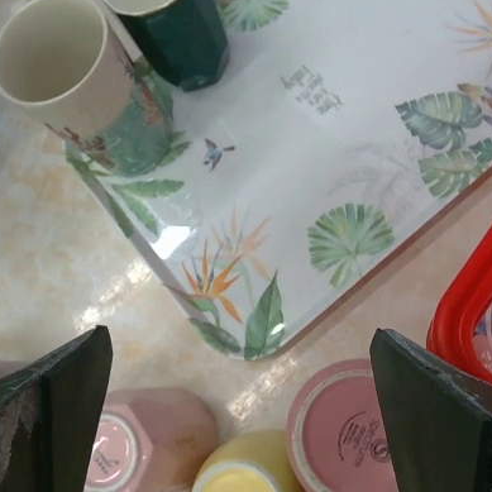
**Question:** To put the pink mug at pixel (x=339, y=458) at the image centre by sliding the object itself, should it move right or left?
**Answer:** left

**Question:** If sunlight bounced off a mirror at the pink mug at pixel (x=339, y=458) and landed on the dark green mug at pixel (x=166, y=4), which way in the frame would the reflected light travel, right or left?
**Answer:** left

